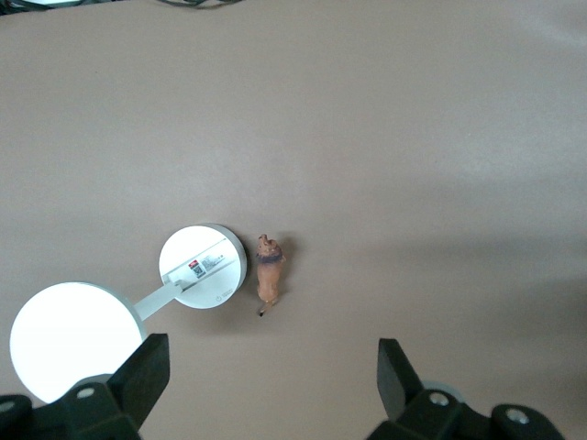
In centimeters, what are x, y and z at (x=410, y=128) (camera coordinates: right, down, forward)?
(15.4, -12.8, 47.8)

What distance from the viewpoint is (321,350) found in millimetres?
523

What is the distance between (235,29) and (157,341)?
468 millimetres

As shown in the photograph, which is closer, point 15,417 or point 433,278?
point 15,417

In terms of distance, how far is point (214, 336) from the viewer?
538 millimetres

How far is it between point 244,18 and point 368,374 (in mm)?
534

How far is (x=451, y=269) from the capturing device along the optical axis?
0.492m

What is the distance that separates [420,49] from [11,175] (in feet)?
2.054

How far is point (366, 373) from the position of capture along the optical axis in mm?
520

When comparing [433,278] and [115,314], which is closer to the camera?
[115,314]

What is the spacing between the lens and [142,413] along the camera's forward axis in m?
0.126

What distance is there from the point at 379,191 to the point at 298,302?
0.196 meters

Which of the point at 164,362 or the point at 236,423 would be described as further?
the point at 236,423

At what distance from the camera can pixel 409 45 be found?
1.530 feet

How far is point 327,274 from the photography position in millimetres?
510

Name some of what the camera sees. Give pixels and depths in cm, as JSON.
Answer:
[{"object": "larger white disc", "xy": [71, 340], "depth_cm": 31.4}, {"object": "small white disc", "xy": [202, 266], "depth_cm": 50.3}, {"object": "lion statue", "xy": [270, 280], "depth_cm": 46.6}]

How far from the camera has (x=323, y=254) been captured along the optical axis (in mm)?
508

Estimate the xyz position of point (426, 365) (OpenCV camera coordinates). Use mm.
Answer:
(188, 204, 509)
